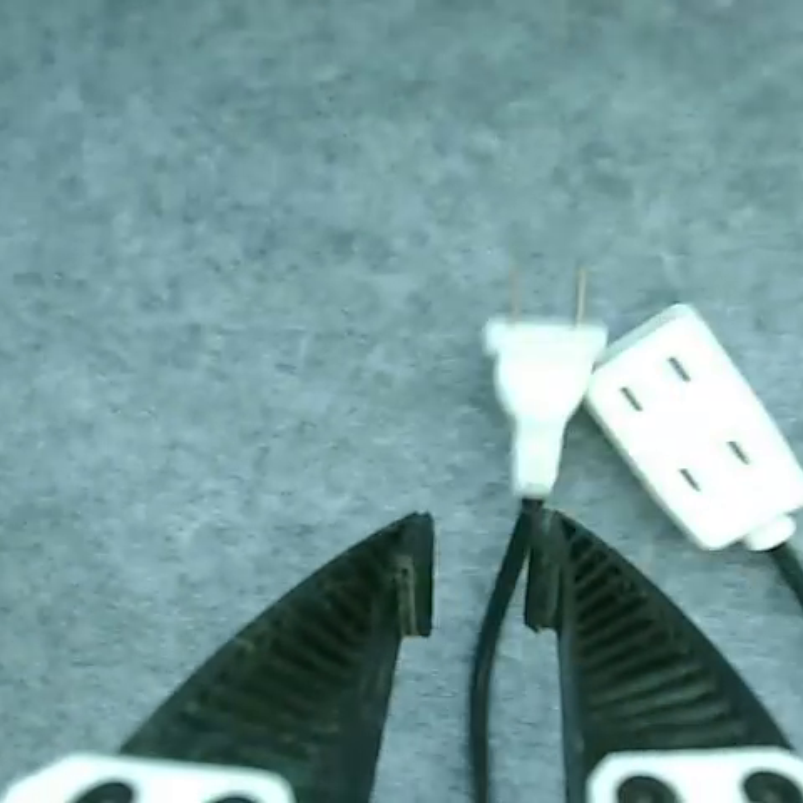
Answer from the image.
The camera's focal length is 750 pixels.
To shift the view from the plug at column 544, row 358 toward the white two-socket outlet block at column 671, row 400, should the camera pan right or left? right
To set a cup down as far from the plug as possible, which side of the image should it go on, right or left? left
